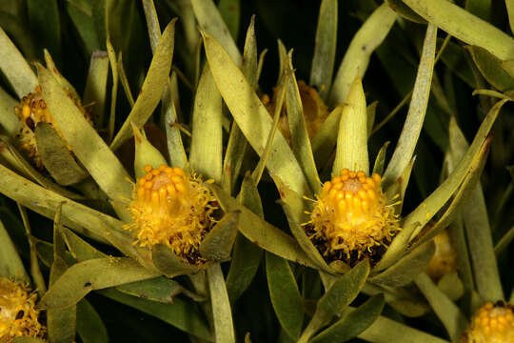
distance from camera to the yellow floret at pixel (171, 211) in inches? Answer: It's roughly 6 in from the lens.
